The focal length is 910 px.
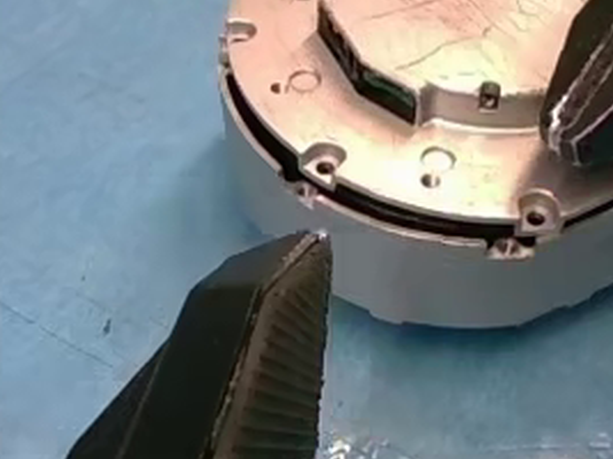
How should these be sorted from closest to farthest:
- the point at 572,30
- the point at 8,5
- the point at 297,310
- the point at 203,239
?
the point at 297,310
the point at 572,30
the point at 203,239
the point at 8,5

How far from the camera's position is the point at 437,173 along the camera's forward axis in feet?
0.47

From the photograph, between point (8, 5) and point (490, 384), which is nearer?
point (490, 384)

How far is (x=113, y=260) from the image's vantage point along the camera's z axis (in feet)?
0.58

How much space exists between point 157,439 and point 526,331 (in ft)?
0.34

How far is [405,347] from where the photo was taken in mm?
161

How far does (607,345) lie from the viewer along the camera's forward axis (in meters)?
0.16

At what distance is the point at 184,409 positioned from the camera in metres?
0.07

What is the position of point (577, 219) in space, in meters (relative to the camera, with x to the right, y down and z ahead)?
(0.043, -0.001, 0.141)

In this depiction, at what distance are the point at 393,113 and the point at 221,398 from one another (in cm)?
8.7

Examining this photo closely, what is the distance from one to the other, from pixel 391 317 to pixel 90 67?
0.09 metres

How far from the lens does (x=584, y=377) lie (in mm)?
155

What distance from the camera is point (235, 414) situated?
2.90 inches

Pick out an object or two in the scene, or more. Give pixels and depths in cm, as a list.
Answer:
- lid [458,21]: 15.6 cm
- motor housing [400,239]: 14.5 cm

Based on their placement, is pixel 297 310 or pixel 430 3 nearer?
pixel 297 310

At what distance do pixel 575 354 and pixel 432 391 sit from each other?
26 mm

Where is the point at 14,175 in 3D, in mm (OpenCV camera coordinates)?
(-57, -11, 189)

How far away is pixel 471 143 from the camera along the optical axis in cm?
14.7
